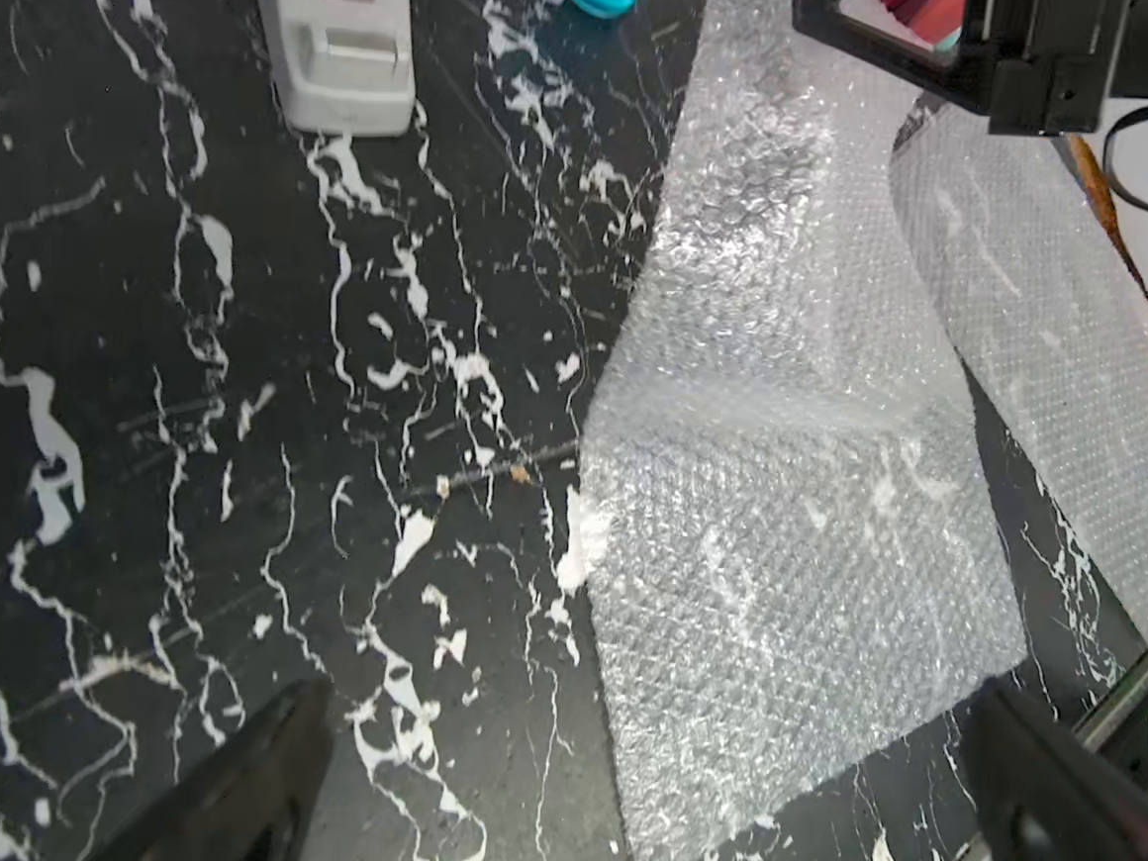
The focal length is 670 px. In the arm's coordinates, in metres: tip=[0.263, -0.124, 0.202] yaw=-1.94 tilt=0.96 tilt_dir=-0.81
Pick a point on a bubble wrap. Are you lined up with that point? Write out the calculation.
Bubble wrap: at (784, 525)
Going straight down, the gripper lands at: (384, 655)
Error right in the image ≈ 0.198 m
Error up in the image ≈ 0.054 m
Image right, in the arm's axes = (cos(yaw), sin(yaw)) = (cos(-1.94), sin(-1.94)) = (-0.361, -0.933)
Image up, in the arm's axes = (-sin(yaw), cos(yaw)) = (0.933, -0.361)
Move = error right × image right + error up × image up = 0.198 × (-0.361, -0.933) + 0.054 × (0.933, -0.361) = (-0.021, -0.204) m
Target = tip + move = (0.263, -0.124) + (-0.021, -0.204) = (0.242, -0.328) m
Length of the move = √((-0.021)² + (-0.204)²) = 0.205 m
Lined up (within 0.02 m)? 0.205 ≥ 0.02, so no
